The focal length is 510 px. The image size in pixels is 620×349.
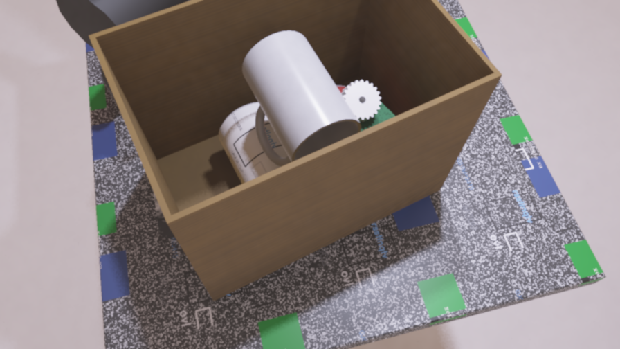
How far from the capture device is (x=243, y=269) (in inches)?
20.59

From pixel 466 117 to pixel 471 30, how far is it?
1.100ft

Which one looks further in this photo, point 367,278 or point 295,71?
point 367,278

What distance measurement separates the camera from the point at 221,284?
0.528 metres

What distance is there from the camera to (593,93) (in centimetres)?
180.6

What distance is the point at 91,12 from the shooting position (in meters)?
0.531

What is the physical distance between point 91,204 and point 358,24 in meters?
1.240

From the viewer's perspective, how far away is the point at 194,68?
0.540 metres

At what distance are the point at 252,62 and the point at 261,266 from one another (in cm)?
21.3

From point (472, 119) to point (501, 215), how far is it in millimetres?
179

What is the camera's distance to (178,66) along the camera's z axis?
52.7cm

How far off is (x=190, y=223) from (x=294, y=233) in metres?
0.146

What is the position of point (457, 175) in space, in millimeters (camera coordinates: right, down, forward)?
(185, 1, 640)

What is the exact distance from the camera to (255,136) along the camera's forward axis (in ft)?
1.859

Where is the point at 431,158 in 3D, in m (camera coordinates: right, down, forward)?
(0.124, -0.016, 0.523)

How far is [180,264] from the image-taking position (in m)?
0.581

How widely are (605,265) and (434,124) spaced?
4.383ft

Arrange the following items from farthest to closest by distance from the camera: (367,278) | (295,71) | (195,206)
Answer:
(367,278) > (295,71) > (195,206)

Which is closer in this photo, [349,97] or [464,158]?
[349,97]

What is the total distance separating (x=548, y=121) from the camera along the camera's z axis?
174.7 cm

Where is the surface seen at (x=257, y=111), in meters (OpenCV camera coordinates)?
(-0.055, -0.066, 0.536)

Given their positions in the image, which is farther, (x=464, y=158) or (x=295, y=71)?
(x=464, y=158)

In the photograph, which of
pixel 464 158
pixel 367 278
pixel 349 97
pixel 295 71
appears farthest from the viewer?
pixel 464 158
